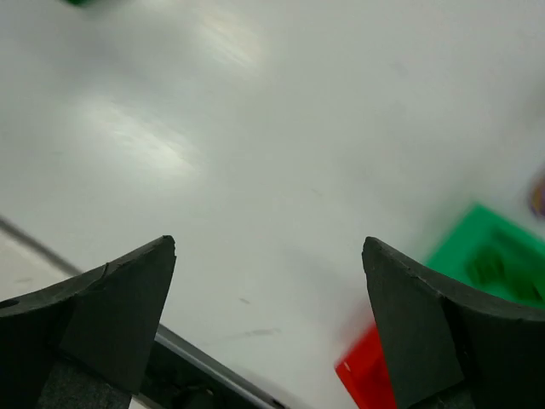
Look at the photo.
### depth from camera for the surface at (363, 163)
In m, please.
0.358 m.

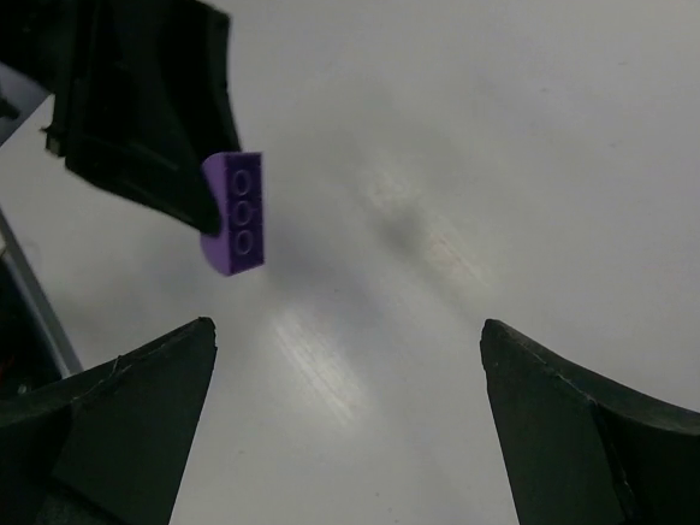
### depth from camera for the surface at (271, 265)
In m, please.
0.484 m.

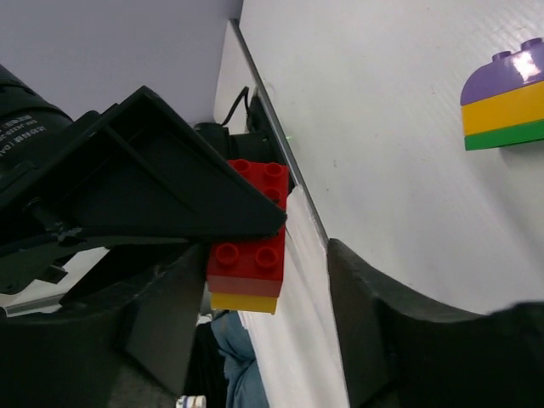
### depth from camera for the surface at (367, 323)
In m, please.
0.078 m.

